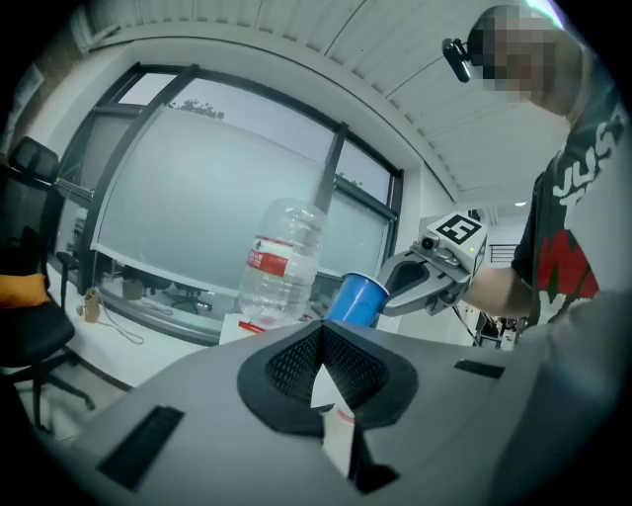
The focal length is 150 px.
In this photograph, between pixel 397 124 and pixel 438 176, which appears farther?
pixel 438 176

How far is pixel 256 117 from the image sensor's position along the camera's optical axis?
97.7cm

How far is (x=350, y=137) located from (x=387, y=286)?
169.9 cm

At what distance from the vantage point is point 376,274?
4.779ft

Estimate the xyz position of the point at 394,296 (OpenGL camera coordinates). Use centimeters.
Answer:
(9.5, -5.8, -16.7)

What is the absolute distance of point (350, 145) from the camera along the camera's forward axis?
137.1 cm

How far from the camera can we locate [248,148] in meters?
0.97

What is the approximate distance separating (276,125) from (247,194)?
2.318 feet

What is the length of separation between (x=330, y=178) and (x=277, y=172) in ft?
1.42

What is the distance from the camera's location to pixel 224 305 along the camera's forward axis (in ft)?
3.03

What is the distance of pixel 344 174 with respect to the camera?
4.311 feet

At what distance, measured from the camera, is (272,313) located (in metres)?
0.42

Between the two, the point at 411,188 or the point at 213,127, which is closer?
the point at 213,127

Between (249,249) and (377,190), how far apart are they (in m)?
1.41

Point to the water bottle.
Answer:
[287, 261]

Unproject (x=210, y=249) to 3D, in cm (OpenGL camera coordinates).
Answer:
(-72.3, 0.0, -88.9)

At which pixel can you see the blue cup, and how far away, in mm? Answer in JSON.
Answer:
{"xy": [356, 298], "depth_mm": 164}

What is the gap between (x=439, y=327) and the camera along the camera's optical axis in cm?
85.8

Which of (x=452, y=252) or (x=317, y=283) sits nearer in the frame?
(x=452, y=252)
